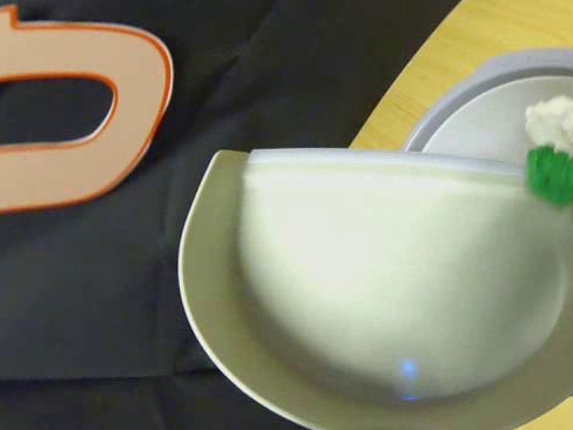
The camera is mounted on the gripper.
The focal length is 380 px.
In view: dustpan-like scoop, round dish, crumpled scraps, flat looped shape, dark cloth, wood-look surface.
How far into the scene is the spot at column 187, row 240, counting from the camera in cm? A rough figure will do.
16cm
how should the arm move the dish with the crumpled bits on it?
keep it level, move slowly
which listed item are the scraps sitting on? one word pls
dish
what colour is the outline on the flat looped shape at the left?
orange
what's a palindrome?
It's a word or phrase that reads the same forwards and backwards, like "level".
